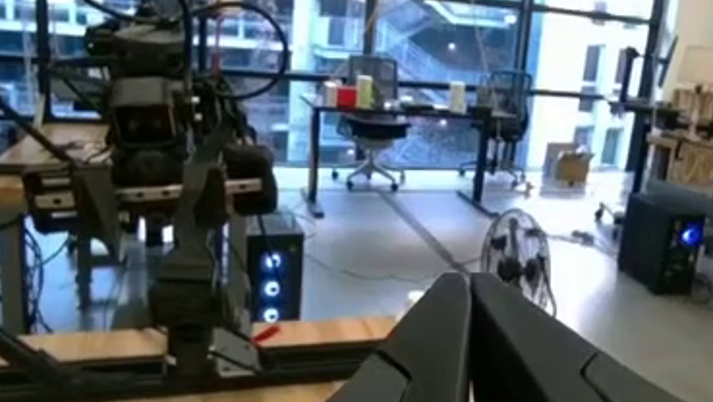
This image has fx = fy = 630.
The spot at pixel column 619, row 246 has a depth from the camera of 3.684 metres.
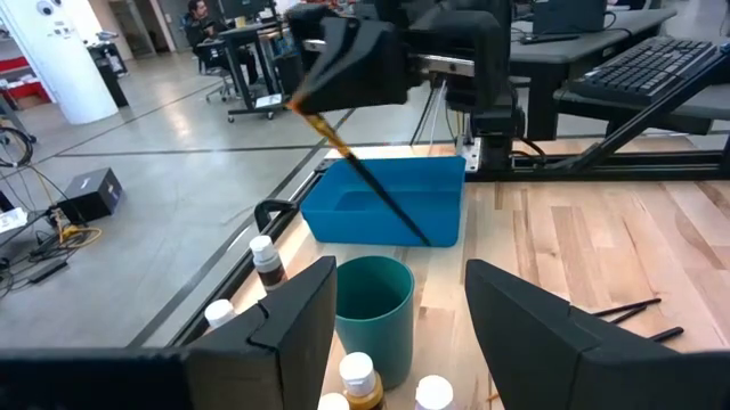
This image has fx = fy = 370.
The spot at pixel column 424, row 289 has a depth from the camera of 0.488 metres.
